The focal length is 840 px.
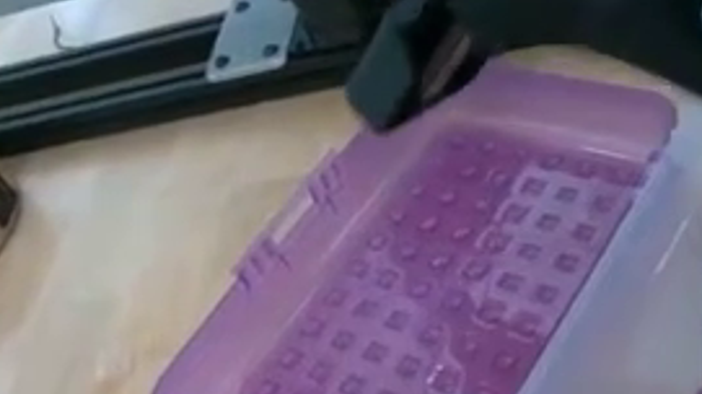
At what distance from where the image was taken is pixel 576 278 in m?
0.316

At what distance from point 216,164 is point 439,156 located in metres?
0.138

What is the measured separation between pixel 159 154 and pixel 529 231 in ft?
0.787

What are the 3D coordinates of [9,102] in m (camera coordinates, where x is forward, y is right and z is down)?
(0.573, -0.224, -0.060)

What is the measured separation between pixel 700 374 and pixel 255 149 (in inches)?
10.59

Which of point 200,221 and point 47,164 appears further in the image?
point 47,164

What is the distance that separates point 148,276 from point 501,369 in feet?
0.651

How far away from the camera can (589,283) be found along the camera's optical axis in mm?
307

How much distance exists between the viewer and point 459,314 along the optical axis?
321mm

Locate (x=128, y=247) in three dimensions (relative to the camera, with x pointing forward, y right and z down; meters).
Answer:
(0.443, -0.116, 0.027)

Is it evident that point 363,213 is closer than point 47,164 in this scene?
Yes

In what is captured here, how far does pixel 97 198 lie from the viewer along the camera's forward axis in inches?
19.01

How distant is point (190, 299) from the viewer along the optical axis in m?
0.398

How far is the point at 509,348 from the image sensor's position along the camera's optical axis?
303 millimetres

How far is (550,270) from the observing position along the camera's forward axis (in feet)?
1.060

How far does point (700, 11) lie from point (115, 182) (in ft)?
1.159

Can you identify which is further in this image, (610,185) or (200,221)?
(200,221)

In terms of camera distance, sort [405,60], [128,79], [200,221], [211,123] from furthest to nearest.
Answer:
[128,79], [211,123], [200,221], [405,60]

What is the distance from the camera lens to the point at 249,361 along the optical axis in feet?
1.161

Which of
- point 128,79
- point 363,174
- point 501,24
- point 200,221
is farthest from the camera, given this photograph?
point 128,79

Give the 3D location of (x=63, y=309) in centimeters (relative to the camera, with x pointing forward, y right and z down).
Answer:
(42.5, -14.5, 5.8)

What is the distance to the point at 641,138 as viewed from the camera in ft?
1.157

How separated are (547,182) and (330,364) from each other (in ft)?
0.389
